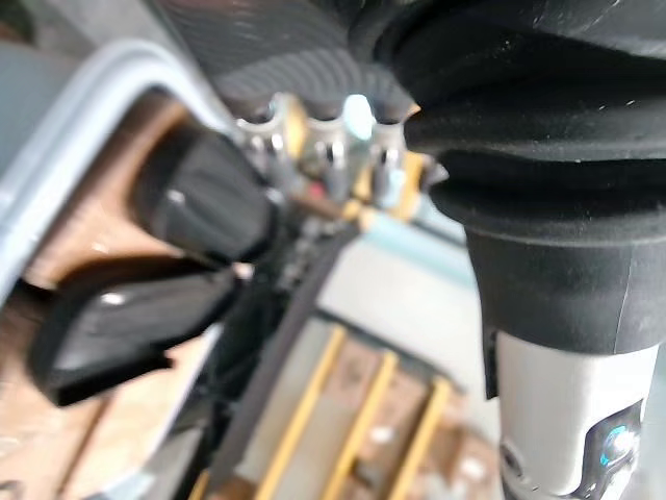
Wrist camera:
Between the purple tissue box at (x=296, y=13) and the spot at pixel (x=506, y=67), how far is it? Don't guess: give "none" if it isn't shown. none
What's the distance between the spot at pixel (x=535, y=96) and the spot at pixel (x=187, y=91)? about 311 millimetres
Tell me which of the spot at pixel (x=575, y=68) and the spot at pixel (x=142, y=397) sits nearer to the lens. the spot at pixel (x=575, y=68)
